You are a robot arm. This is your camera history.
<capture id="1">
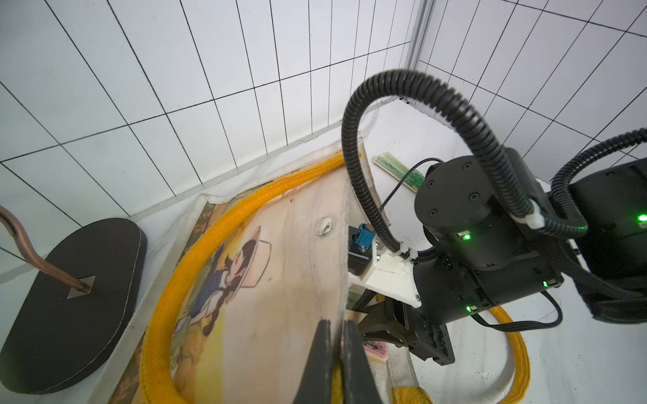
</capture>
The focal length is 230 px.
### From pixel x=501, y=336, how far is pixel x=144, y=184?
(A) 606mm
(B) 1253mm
(A) 606mm

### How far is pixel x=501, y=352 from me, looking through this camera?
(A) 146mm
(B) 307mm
(B) 307mm

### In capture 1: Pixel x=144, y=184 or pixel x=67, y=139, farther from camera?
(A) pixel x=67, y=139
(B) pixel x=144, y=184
(B) pixel x=144, y=184

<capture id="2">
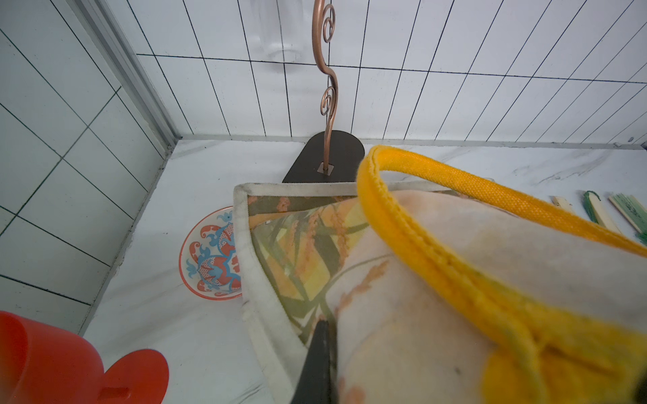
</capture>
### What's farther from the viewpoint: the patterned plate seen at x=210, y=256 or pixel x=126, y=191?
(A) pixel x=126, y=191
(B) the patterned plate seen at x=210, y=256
(A) pixel x=126, y=191

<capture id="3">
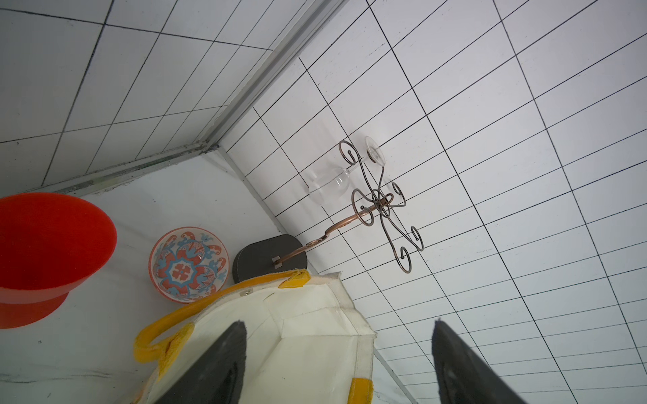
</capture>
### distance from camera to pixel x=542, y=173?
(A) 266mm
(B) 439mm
(B) 439mm

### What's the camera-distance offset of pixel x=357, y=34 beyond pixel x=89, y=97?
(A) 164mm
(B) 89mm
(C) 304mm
(A) 164mm

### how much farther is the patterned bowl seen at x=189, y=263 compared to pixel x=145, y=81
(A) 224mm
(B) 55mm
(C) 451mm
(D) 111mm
(D) 111mm

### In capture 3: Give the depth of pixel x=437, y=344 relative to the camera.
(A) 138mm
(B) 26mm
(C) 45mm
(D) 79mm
(D) 79mm

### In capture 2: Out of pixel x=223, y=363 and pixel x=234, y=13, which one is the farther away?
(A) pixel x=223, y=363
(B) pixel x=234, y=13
(B) pixel x=234, y=13

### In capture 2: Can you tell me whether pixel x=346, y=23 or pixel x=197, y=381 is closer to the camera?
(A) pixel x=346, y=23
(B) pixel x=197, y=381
(B) pixel x=197, y=381

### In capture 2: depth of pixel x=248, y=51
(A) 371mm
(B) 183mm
(A) 371mm

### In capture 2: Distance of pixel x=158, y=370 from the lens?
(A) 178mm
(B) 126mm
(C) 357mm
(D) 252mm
(D) 252mm

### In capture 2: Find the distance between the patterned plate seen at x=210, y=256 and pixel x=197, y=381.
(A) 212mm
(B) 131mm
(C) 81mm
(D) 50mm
(B) 131mm

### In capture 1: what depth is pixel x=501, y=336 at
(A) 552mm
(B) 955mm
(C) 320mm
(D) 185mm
(C) 320mm

